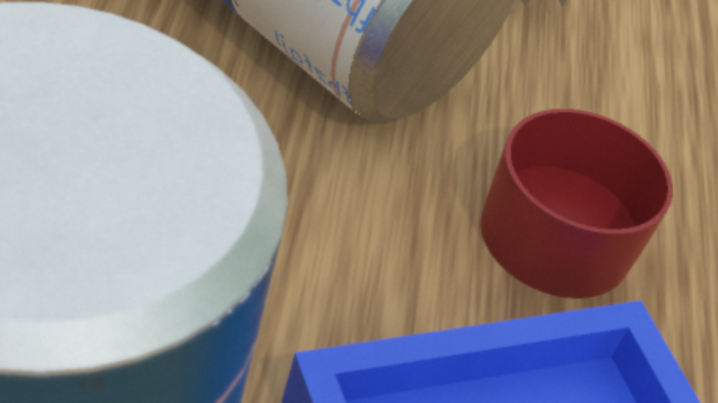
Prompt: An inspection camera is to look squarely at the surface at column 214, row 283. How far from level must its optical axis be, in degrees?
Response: 45°

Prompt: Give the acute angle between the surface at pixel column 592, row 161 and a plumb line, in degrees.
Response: 2°

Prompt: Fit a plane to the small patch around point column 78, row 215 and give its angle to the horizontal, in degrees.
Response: 0°

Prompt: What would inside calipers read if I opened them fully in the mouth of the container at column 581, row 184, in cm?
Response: 4.1 cm

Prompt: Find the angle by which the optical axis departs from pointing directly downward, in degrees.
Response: 45°

